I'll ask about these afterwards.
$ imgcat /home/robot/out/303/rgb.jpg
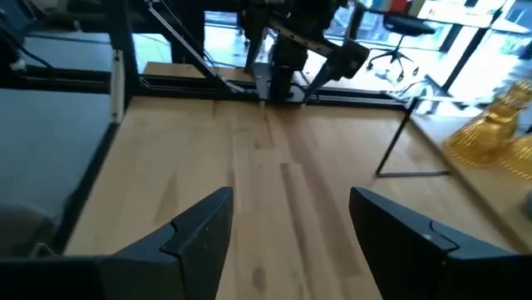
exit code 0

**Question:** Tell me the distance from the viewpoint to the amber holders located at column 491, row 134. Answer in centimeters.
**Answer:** 37.0 cm

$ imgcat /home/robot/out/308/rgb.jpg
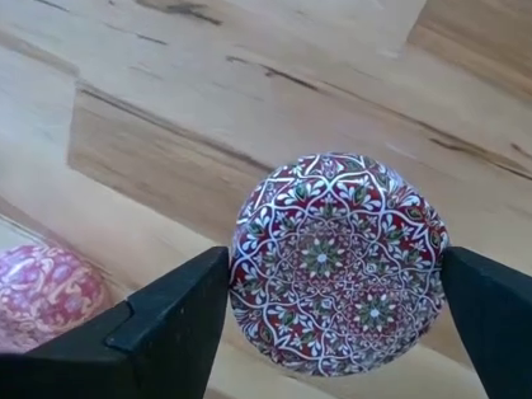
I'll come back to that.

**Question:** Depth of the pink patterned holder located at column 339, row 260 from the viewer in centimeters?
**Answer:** 10.3 cm

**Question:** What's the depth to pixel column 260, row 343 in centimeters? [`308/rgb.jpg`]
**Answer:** 11.2 cm

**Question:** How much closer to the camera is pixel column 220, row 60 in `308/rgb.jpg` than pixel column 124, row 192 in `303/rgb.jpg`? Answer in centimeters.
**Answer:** 30.0 cm

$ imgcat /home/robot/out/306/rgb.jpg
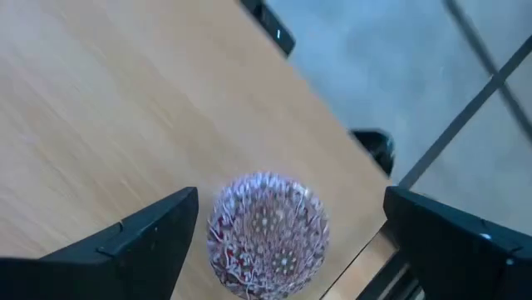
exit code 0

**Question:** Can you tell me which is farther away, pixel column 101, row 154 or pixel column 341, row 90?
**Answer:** Pixel column 341, row 90

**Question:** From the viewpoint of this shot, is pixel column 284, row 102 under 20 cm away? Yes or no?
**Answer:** Yes

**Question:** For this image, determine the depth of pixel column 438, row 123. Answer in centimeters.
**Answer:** 114.3 cm

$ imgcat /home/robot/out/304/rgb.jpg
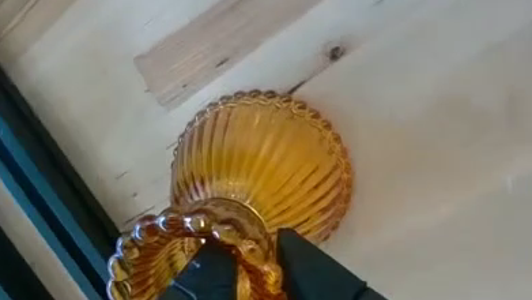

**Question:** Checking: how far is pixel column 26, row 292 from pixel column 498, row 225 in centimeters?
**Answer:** 20.9 cm

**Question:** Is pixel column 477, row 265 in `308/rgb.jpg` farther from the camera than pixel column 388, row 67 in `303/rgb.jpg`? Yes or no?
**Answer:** No

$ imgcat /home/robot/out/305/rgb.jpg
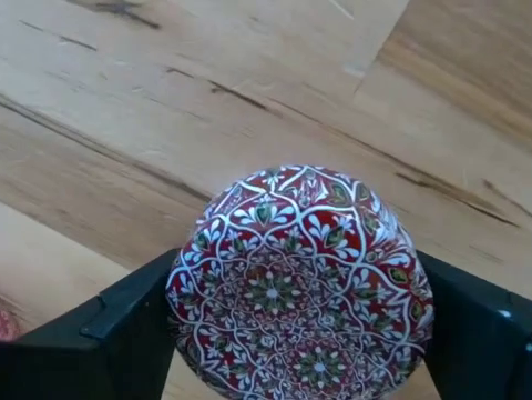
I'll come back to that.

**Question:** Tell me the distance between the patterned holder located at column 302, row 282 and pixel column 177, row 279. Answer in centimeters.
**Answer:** 2.8 cm

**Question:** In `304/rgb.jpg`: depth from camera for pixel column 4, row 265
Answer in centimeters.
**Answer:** 19.7 cm

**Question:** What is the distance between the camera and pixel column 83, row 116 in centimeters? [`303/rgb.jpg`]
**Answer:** 56.8 cm

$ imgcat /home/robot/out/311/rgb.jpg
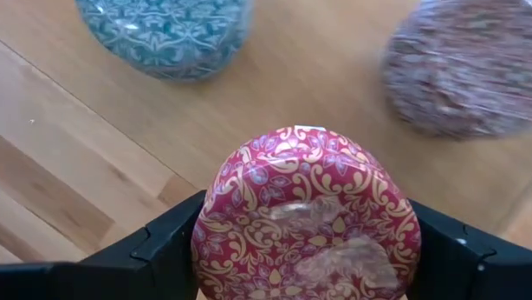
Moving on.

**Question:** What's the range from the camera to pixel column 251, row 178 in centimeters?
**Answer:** 6.8 cm

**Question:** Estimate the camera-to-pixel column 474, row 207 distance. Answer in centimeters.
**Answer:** 28.5 cm

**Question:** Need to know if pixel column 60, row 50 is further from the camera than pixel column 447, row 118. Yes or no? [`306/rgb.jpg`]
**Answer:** No

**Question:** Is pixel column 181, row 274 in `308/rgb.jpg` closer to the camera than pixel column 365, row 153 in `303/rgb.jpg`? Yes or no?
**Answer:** Yes

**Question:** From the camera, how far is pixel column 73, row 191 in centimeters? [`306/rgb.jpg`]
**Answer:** 13.7 cm

